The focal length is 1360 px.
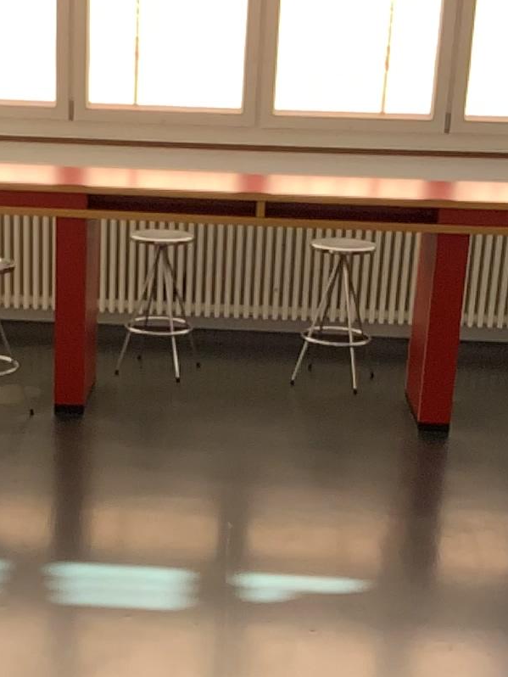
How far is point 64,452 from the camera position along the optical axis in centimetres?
479

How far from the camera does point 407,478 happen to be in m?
4.67

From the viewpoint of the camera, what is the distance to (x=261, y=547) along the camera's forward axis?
159 inches

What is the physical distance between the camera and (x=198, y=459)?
15.7 feet

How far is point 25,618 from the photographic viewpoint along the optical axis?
11.5ft

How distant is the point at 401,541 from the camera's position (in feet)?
13.6
